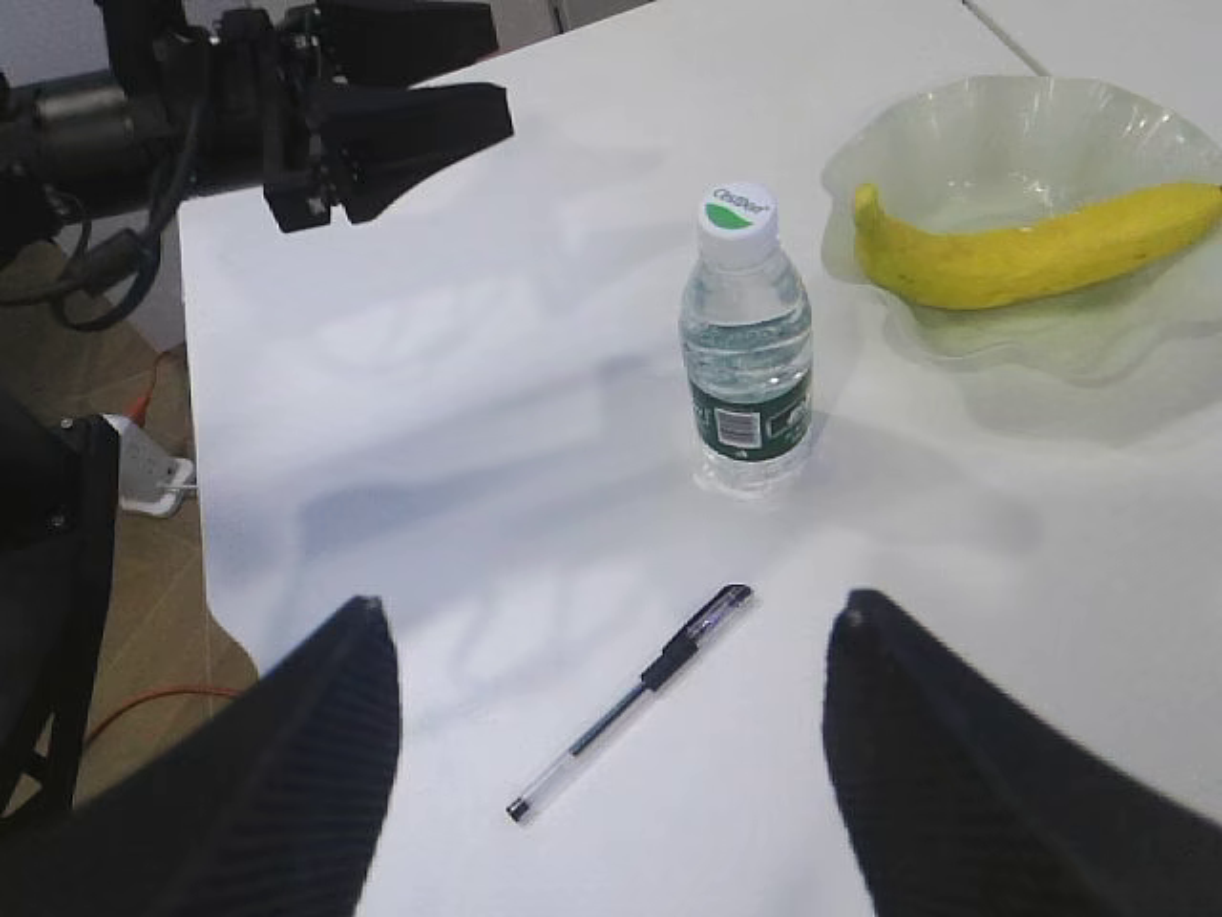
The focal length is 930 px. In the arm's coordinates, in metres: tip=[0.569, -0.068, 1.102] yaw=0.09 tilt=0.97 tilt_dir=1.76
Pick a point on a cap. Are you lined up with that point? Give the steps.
Cap: at (739, 224)
Where the gripper would land, going straight down: (710, 873)
Offset right in the picture ≈ 0.034 m
Offset up in the picture ≈ 0.224 m
Picture right, in the arm's axes = (cos(yaw), sin(yaw)) = (cos(0.09), sin(0.09)) = (0.996, 0.090)
Picture up, in the arm's axes = (-sin(yaw), cos(yaw)) = (-0.090, 0.996)
Move = offset right × picture right + offset up × picture up = 0.034 × (0.996, 0.090) + 0.224 × (-0.090, 0.996) = (0.014, 0.226) m
New position = tip + move = (0.569, -0.068) + (0.014, 0.226) = (0.583, 0.158) m
Length of the move = √(0.014² + 0.226²) = 0.226 m
Lined up (within 0.02 m)? 0.226 ≥ 0.02, so no
